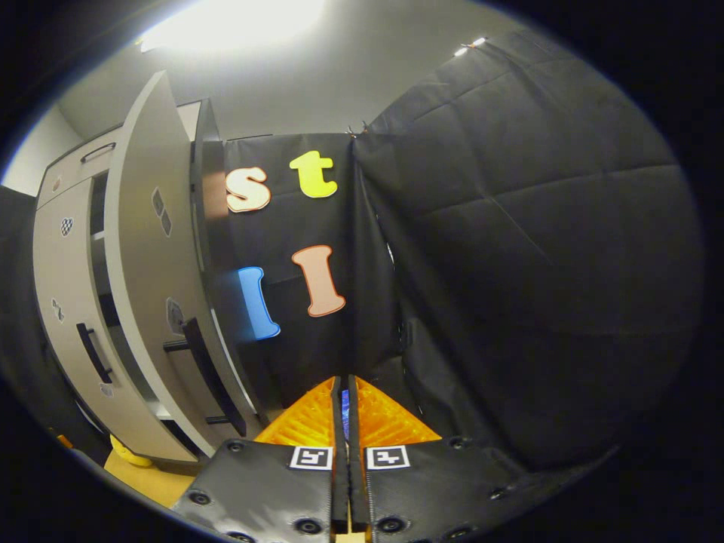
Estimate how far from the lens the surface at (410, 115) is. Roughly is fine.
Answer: 69 cm.
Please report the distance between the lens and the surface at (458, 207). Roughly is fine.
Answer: 64 cm.
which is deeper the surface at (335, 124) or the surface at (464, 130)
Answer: The surface at (335, 124).
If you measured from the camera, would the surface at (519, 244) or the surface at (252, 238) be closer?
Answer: The surface at (519, 244).
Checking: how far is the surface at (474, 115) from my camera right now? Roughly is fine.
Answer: 47 cm.
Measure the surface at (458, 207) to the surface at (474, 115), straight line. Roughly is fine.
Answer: 32 cm.
